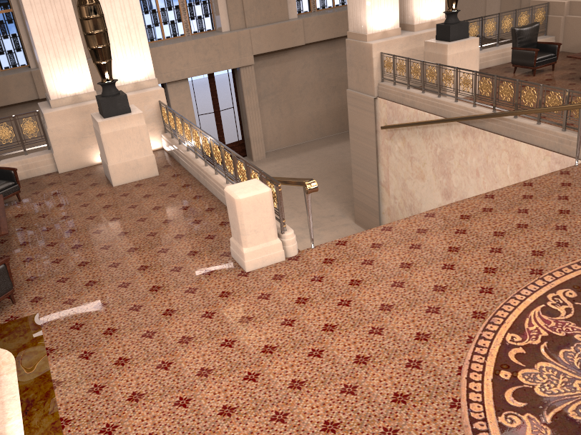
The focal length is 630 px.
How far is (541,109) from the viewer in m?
8.29

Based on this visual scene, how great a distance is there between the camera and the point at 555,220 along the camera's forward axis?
6.73 meters

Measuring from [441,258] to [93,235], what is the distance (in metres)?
4.21

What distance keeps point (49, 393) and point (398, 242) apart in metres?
3.72

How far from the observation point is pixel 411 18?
1252 centimetres

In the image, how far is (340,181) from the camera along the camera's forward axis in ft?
55.1

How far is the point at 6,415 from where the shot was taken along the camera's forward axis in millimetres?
4700

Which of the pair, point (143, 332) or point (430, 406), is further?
point (143, 332)

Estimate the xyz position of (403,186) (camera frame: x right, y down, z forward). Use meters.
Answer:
(2.14, -0.58, 12.20)

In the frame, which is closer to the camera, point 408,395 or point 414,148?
point 408,395

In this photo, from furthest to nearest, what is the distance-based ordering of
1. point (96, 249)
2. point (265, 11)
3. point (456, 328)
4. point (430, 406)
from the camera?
point (265, 11)
point (96, 249)
point (456, 328)
point (430, 406)

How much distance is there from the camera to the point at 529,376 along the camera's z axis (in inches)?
177

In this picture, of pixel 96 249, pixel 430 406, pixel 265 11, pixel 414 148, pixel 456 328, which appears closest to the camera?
pixel 430 406

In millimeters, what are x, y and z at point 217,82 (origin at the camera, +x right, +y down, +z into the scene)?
(-2066, -3802, 18324)

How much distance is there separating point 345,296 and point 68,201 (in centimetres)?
498

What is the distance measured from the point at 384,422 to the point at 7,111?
49.4ft

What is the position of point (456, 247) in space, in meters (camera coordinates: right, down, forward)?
(1.68, 0.31, 6.42)

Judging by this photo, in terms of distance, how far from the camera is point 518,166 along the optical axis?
9.22 m

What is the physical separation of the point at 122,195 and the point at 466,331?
5.56 meters

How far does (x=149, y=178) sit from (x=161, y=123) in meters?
1.55

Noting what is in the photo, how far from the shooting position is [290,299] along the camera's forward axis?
5.84 meters

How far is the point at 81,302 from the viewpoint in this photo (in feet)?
20.4

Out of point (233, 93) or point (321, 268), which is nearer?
point (321, 268)
